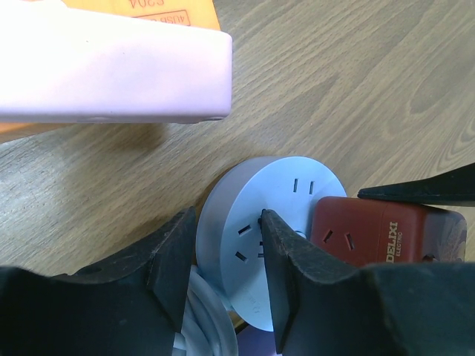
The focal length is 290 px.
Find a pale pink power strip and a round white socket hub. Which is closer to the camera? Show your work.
Pale pink power strip: at (76, 66), depth ~ 7.5 cm
Round white socket hub: at (287, 185), depth ~ 15.8 cm
Compare the depths: 7.5 < 15.8
Closer to the camera: pale pink power strip
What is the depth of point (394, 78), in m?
0.237
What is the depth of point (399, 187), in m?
0.129
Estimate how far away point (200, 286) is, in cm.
15.0
